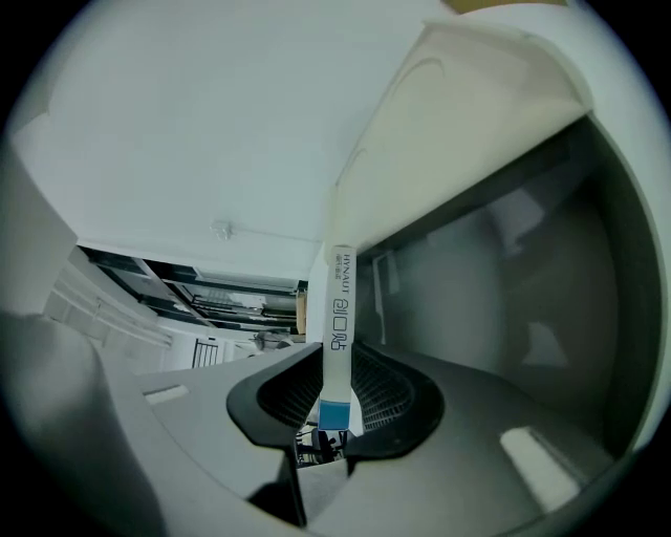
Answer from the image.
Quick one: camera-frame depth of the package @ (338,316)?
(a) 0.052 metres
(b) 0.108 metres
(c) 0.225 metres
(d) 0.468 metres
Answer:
b
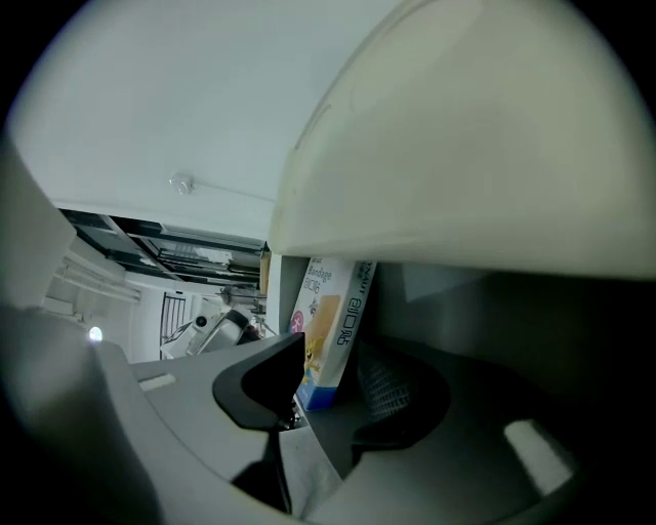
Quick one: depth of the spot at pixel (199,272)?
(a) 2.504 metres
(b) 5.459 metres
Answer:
a
